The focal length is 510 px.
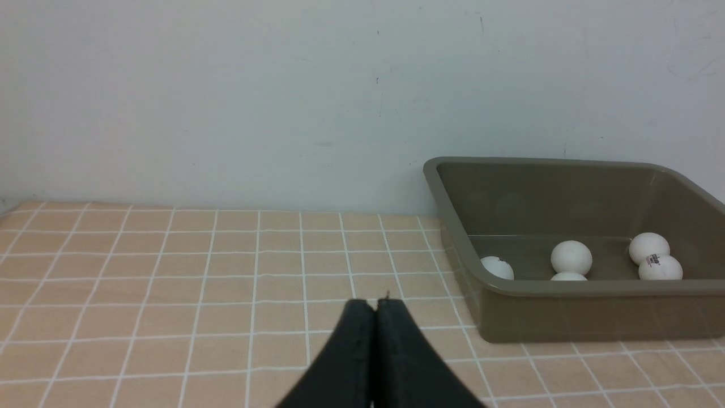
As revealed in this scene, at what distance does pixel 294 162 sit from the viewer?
22.90 inches

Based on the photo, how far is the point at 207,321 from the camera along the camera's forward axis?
1.446ft

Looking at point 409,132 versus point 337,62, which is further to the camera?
point 409,132

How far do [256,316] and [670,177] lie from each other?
469 millimetres

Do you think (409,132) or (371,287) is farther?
(409,132)

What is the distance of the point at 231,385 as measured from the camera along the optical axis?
387 mm

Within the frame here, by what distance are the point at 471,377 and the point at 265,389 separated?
0.16 metres

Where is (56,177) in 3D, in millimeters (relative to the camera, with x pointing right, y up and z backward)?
(-340, 37, -569)

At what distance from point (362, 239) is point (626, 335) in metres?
0.27

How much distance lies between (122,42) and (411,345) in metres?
0.51

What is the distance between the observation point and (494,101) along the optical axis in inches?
22.08

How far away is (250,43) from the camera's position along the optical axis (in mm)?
507

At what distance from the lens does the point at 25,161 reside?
1.824ft

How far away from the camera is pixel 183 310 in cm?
45.0

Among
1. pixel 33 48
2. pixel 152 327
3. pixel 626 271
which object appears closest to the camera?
pixel 152 327

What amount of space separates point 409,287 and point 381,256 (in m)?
0.06

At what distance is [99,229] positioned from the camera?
540 millimetres

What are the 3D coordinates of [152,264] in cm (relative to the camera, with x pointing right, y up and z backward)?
(-20.7, -5.2, -49.9)

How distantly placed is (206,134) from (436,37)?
0.863 ft

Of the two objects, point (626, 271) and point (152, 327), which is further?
point (626, 271)

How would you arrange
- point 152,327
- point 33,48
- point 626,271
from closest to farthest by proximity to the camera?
point 152,327 < point 33,48 < point 626,271

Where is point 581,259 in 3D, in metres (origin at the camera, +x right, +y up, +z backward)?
(0.217, -0.049, -0.514)

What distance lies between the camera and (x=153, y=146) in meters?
0.56
